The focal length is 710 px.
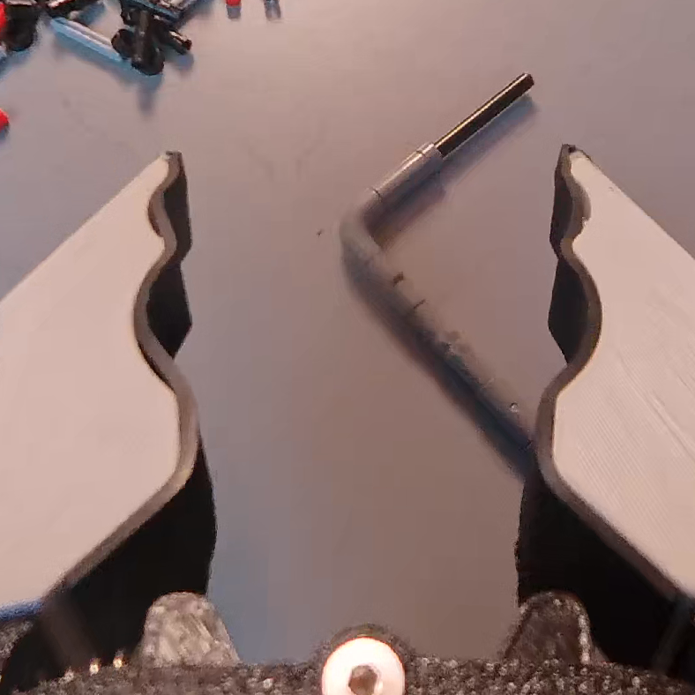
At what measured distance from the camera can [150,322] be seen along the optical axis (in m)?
0.095

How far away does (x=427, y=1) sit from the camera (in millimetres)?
194

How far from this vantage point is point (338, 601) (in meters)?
0.166

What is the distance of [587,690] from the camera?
0.056 metres

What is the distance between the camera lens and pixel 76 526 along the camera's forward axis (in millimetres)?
72

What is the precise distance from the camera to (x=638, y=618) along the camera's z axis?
0.070 meters

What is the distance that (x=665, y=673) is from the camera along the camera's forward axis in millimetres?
71
